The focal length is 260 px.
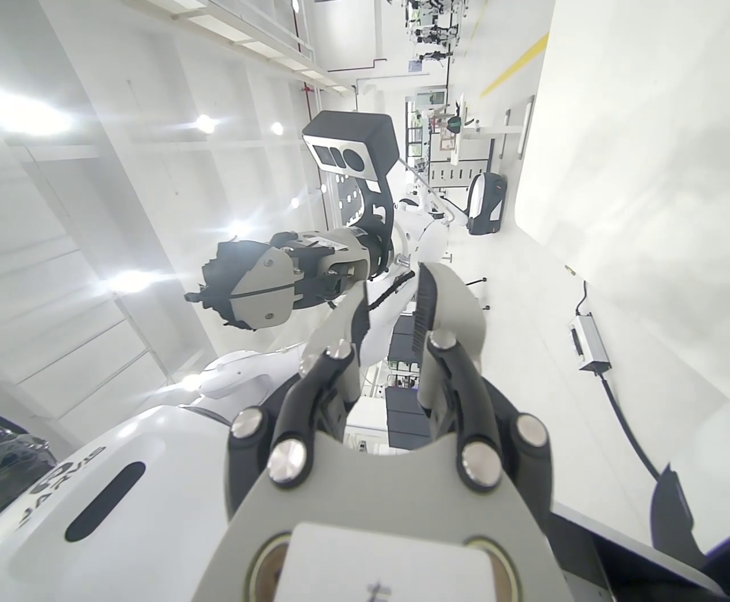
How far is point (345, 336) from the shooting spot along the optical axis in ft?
0.30

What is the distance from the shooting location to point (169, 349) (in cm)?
399.4

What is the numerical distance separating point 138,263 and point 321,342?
500.5 cm

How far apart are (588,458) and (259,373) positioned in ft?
5.22

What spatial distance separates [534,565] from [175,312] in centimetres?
525.5

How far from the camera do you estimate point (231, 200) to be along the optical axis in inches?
196.36

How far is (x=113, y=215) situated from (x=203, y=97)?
8.786ft

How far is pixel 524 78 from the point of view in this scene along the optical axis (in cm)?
233.0

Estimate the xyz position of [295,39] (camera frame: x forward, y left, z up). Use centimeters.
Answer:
(587.4, 211.3, 558.0)

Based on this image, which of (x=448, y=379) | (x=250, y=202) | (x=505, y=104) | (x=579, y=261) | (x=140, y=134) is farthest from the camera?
(x=250, y=202)

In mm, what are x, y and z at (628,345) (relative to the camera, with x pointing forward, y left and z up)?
(1045, -992, -263)

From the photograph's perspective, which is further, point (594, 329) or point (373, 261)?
point (594, 329)

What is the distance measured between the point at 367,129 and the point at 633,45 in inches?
11.68

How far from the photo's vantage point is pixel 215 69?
4.69 meters

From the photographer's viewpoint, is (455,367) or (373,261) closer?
(455,367)

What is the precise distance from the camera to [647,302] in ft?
0.72

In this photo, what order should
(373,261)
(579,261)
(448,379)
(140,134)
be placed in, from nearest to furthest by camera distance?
(448,379) < (373,261) < (579,261) < (140,134)

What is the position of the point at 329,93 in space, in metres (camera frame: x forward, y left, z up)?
(7.427, 1.695, 5.492)

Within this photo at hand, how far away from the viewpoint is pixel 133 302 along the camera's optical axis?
11.674 ft

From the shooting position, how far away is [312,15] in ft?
20.66

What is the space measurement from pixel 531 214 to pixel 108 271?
4.87 meters

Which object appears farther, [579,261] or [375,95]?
[375,95]

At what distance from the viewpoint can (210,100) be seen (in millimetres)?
4635
